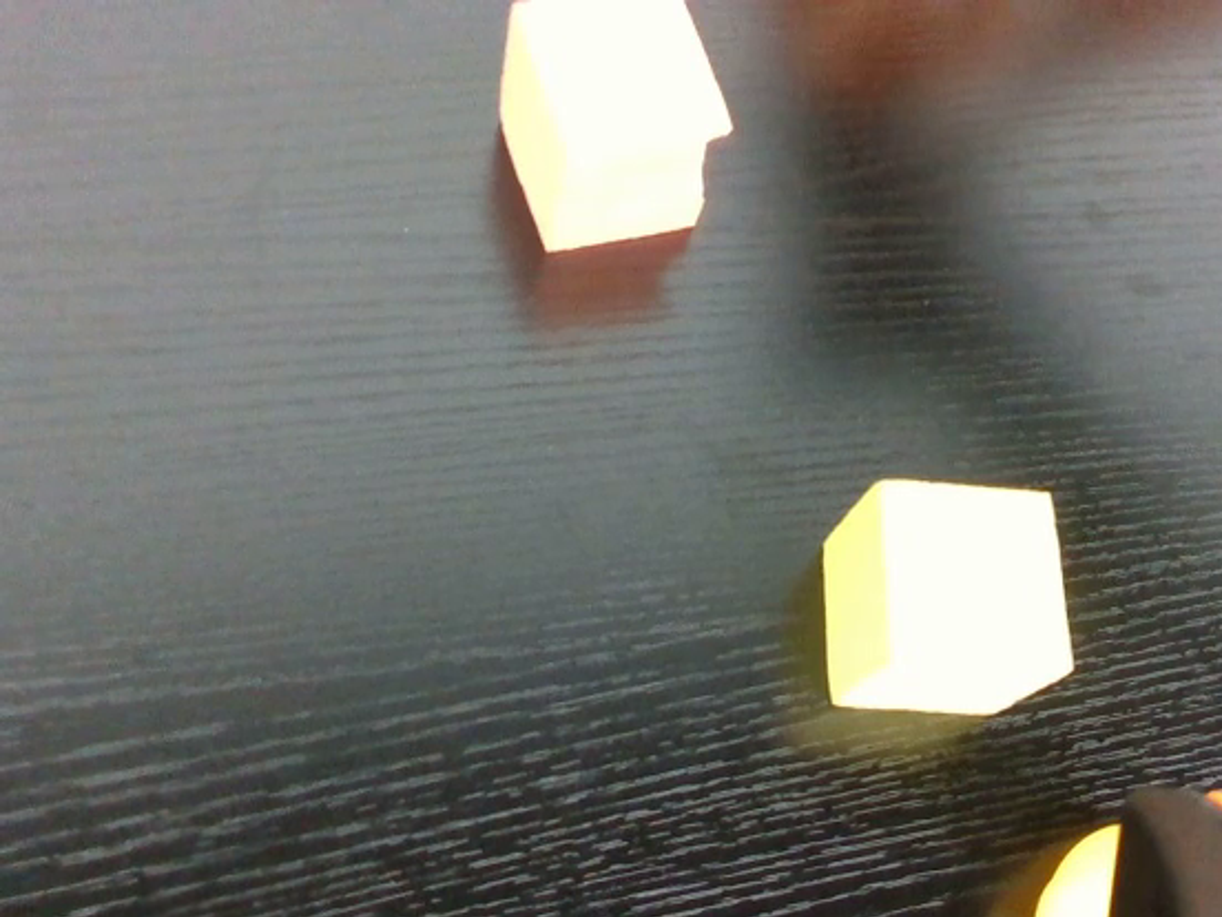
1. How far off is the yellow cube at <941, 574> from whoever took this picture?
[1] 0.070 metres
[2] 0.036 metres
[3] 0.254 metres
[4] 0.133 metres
[3]
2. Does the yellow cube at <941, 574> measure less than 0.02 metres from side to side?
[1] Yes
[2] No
[2]
